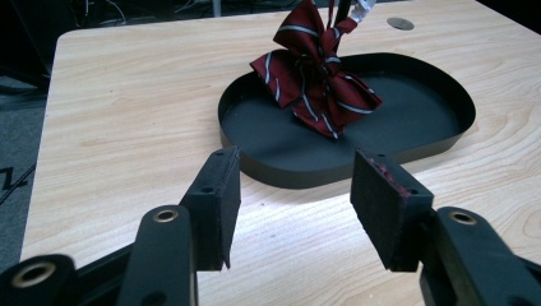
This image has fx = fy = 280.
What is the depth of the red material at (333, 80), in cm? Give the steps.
Actual span ≈ 12.7 cm
Opposite edges: (280, 26), (366, 113)
Span in pixels = √((366 − 280)² + (113 − 26)²) = 122 px
Distance = focal length × actual span / span in pixels = 280 × 12.7 / 122 = 29.1 cm
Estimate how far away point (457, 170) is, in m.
0.292
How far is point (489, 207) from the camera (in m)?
0.266
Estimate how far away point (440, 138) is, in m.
0.317
